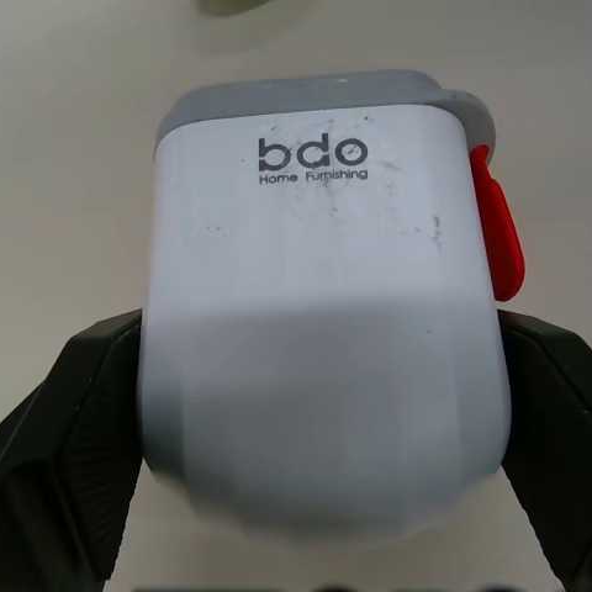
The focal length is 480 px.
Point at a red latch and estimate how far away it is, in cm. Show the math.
Position in the image: (496, 239)
Edges: (485, 146), (513, 296)
Apparent span = √((513 − 485)² + (296 − 146)²) = 153 px
Physical span ≈ 3.1 cm
Depth = focal length × physical span ÷ apparent span = 480 × 3.1 ÷ 153 = 9.7 cm
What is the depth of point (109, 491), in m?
0.071
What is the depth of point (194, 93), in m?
0.095
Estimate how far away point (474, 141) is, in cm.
9.6
